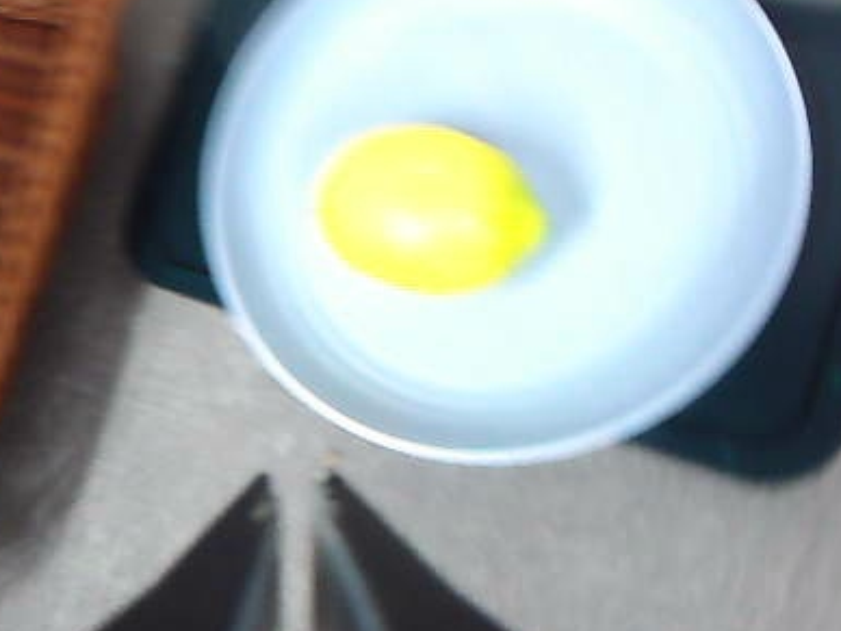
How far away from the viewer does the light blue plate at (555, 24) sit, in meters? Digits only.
0.359
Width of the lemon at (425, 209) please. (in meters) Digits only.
0.053
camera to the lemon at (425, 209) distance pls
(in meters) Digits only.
0.308
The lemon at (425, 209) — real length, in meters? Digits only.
0.076
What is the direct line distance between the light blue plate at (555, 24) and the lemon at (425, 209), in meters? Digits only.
0.104
